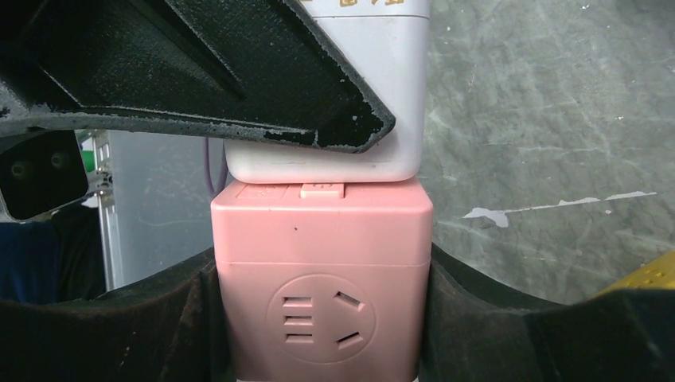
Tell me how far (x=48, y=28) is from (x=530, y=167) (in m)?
0.259

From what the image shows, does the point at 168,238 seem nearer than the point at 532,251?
No

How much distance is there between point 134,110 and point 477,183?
23.9 centimetres

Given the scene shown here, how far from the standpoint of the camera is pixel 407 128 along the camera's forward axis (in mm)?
94

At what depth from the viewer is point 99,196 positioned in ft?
2.162

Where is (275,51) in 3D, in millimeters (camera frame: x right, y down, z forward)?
(-15, -30, 75)

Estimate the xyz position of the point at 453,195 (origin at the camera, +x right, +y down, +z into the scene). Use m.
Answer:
(0.087, 0.005, 0.275)

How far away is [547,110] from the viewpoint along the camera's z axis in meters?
0.236

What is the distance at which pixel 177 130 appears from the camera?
79mm

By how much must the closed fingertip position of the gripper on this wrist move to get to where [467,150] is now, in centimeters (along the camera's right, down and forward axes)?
(10.2, -4.9, 11.8)

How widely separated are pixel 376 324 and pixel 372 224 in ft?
0.096

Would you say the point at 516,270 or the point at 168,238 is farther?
the point at 168,238

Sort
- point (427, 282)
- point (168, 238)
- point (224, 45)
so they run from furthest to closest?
point (168, 238) → point (427, 282) → point (224, 45)

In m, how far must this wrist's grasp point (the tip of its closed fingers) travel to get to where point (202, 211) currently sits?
0.366

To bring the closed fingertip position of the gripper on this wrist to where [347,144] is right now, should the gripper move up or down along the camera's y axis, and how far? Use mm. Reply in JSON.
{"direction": "up", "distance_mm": 29}

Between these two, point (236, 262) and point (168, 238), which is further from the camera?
point (168, 238)

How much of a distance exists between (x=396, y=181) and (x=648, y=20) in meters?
0.222

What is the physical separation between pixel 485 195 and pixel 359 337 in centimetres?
19.7

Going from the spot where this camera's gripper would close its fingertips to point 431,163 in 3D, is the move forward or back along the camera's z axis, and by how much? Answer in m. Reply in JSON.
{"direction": "forward", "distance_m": 0.136}

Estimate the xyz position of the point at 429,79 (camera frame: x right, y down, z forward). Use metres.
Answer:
(0.071, -0.091, 0.284)

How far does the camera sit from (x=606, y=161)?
0.218 meters

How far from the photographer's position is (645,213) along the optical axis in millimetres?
207

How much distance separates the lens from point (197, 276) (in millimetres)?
88

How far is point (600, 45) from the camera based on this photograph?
0.717ft

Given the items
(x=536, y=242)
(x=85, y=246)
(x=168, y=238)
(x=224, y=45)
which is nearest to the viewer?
(x=224, y=45)

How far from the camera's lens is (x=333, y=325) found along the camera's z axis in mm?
96

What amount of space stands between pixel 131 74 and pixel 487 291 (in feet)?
0.309
